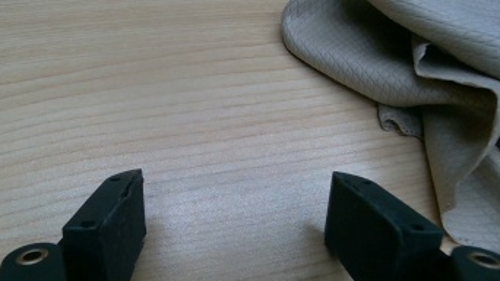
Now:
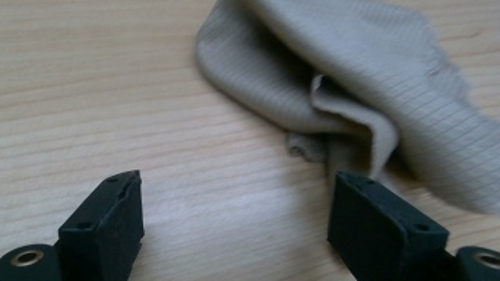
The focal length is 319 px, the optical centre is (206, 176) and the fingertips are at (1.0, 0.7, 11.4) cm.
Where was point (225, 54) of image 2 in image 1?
[313, 29]
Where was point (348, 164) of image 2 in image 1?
[453, 136]
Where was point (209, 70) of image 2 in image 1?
[295, 45]
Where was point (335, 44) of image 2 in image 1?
[445, 10]
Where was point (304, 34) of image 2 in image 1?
[408, 2]
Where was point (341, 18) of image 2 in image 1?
out of view
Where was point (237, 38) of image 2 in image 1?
[325, 13]
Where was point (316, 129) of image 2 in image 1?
[416, 101]
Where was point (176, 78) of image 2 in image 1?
[258, 53]
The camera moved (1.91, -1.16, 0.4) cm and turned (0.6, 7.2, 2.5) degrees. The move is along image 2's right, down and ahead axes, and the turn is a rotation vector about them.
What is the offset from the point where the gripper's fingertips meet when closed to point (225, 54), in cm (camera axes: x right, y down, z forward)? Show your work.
Match in image 1: (313, 29)
Lens distortion: small
With the camera's turn undone = (313, 29) rotated by (-0.6, -7.2, -2.5) degrees = (263, 34)
Parallax in x = 263 - 225 = 38 px
Pixels from centre = 263 - 206 = 57 px
Depth = (focal length * move right - pixels from centre * move ahead) / parallax = (319 * 1.91 - 57 * 0.4) / 38 = (609.29 - 22.8) / 38 = 586.49 / 38 = 15.4 cm
Right of the camera = (x - centre x) * depth / focal length = (225 - 206) * 15.4 / 319 = 0.9 cm
Down from the camera = (y - centre y) * depth / focal length = (54 - 176) * 15.4 / 319 = -5.9 cm
From the fingertips = (right, down, depth) - fingertips = (0.9, -5.9, 15.4) - (1.0, 0.7, 11.4) = (-0.1, -6.6, 4.0) cm
Between the fingers? no
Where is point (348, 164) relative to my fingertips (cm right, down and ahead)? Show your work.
Match in image 1: (453, 136)
Lens distortion: small
With the camera's turn undone = (453, 136) rotated by (-0.6, -7.2, -2.5) degrees = (392, 133)
Parallax in x = 392 - 348 = 44 px
Pixels from centre = 392 - 206 = 186 px
Depth = (focal length * move right - pixels from centre * move ahead) / parallax = (319 * 1.91 - 186 * 0.4) / 44 = (609.29 - 74.4) / 44 = 534.89 / 44 = 12.2 cm
Right of the camera = (x - centre x) * depth / focal length = (348 - 206) * 12.2 / 319 = 5.4 cm
Down from the camera = (y - centre y) * depth / focal length = (164 - 176) * 12.2 / 319 = -0.5 cm
From the fingertips = (right, down, depth) - fingertips = (5.4, -0.5, 12.2) - (1.0, 0.7, 11.4) = (4.4, -1.2, 0.8) cm
Between the fingers? maybe
